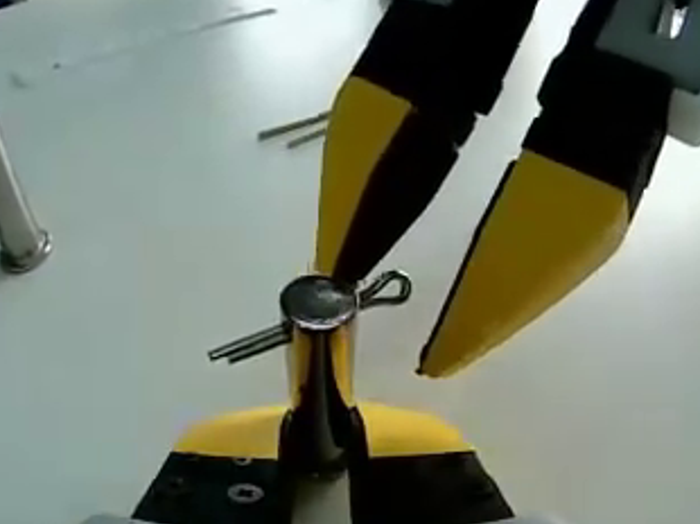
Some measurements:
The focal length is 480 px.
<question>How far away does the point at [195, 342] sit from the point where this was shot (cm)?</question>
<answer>Looks like 15.1 centimeters.</answer>
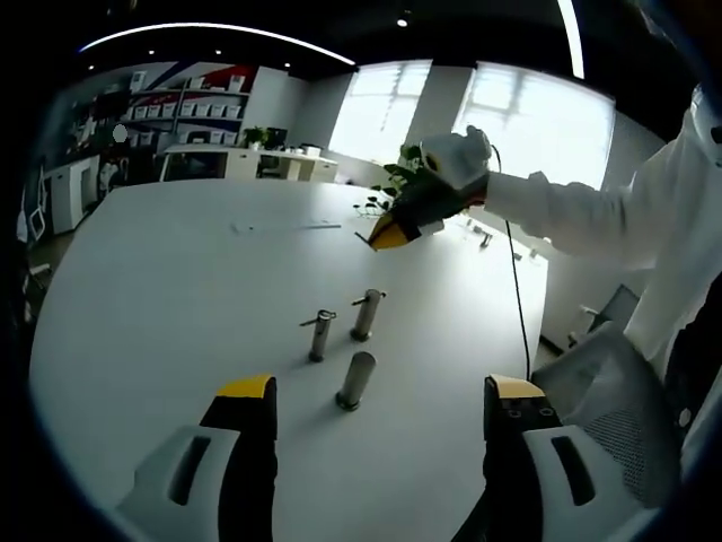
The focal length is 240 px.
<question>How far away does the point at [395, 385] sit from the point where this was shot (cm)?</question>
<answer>Looks like 24.6 centimeters.</answer>
